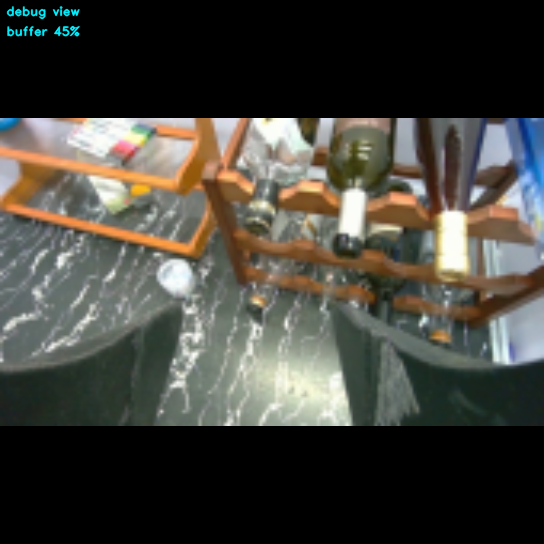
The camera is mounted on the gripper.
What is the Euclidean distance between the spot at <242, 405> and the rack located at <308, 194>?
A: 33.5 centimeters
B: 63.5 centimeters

A

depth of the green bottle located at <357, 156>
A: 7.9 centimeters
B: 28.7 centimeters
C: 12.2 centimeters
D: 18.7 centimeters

B

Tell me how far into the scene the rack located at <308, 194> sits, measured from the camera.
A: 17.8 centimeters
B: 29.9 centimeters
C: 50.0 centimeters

B

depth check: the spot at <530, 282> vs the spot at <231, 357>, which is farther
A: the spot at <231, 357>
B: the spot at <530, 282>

A

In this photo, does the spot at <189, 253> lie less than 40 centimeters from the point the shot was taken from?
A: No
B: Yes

A

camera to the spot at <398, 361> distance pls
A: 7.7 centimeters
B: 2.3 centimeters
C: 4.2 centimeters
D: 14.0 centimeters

A

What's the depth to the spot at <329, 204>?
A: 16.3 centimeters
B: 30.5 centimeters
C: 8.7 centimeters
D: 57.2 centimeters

B

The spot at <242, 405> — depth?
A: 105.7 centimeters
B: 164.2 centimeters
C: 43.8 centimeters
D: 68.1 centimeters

C

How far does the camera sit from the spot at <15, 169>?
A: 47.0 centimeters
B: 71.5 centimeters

B

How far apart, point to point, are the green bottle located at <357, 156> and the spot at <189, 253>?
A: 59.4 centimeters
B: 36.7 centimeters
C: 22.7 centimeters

B

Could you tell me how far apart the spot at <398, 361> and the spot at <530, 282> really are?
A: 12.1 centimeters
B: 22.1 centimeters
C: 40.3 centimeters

C

